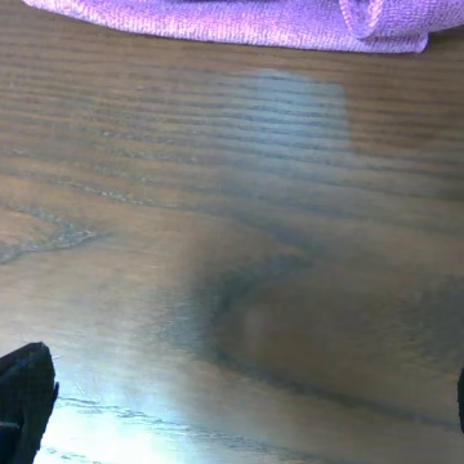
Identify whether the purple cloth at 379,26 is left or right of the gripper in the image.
right

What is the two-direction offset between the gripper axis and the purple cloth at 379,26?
right: 44 mm, up: 76 mm

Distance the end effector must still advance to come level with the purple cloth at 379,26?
94 mm

